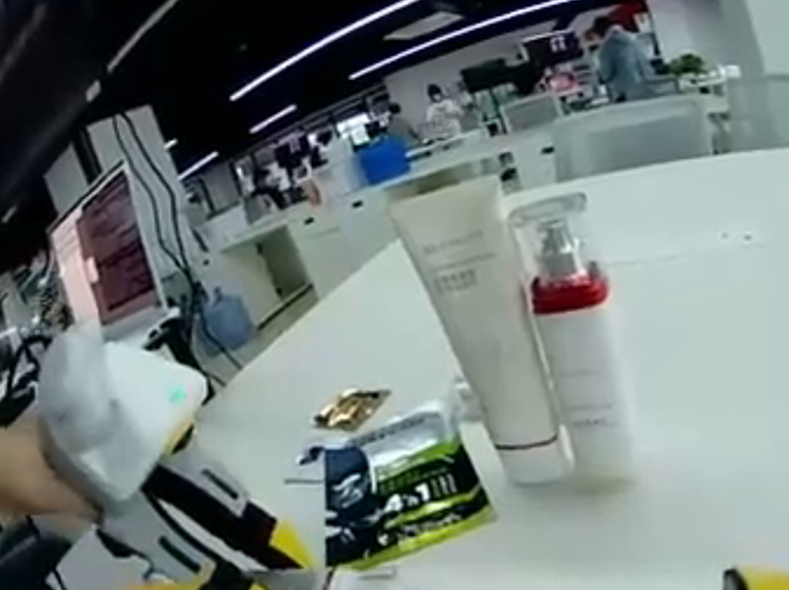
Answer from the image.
* **object width the red-collared pump bottle at (570,282):** 1.5 inches.
* **3D dist the tall white tube at (455,235) to the red-collared pump bottle at (570,282):** 2.4 inches.
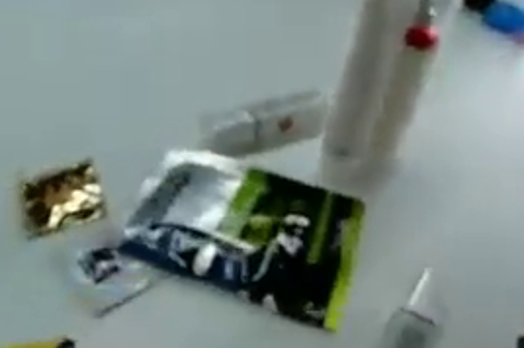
* **3D dist the gold packet at (61,198) to the green packet at (257,233):** 5.7 inches.
